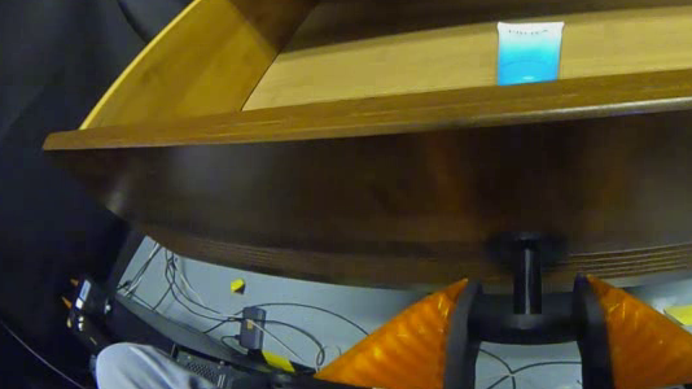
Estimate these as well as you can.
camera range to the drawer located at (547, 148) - 95mm.
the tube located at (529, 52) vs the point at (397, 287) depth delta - 78mm.
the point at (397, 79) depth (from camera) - 293mm.
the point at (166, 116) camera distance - 280mm.
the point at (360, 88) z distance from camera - 304mm.
